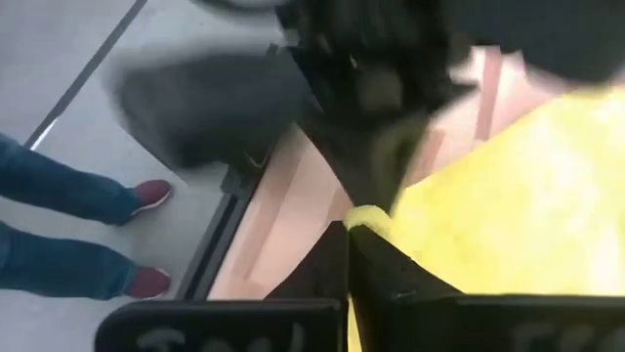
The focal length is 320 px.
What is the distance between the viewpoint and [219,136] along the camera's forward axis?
76 millimetres

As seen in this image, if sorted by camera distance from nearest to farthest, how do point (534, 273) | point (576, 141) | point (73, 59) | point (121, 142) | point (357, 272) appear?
point (357, 272) → point (534, 273) → point (576, 141) → point (121, 142) → point (73, 59)

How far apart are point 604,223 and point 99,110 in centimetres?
168.9

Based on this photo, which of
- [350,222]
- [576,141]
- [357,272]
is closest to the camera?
[357,272]

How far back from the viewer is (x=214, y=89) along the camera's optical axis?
78mm

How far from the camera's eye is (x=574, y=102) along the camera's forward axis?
215mm

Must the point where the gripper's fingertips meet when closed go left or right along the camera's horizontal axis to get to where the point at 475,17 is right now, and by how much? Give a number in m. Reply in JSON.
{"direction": "right", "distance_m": 0.036}

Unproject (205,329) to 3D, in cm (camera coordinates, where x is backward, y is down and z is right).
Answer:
(-3.6, 1.7, -1.2)

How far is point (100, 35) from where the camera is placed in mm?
1600

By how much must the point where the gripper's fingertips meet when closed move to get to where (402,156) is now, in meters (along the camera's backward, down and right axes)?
(-0.037, -0.028, 0.031)

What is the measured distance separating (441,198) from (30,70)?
6.879 ft

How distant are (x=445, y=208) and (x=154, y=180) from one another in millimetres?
1214

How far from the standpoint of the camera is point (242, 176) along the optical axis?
8.97 inches

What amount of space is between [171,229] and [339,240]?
1.194 m

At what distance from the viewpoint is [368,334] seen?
0.076m

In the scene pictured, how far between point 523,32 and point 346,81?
52 mm

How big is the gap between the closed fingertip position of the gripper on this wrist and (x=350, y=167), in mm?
45

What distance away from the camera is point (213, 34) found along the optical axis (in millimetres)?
1468

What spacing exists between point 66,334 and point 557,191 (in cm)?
138.9

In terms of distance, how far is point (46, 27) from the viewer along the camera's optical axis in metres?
1.696

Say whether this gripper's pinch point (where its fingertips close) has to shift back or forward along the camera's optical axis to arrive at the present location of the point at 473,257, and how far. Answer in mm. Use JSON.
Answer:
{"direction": "forward", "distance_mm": 74}

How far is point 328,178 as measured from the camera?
0.220 metres

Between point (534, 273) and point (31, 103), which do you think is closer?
point (534, 273)

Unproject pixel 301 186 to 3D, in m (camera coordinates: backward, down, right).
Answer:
(-0.221, 0.006, -0.008)

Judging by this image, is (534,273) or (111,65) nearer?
(534,273)

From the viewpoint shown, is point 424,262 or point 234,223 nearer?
point 424,262

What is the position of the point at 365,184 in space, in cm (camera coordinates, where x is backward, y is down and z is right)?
(-14.7, 0.3, 2.4)
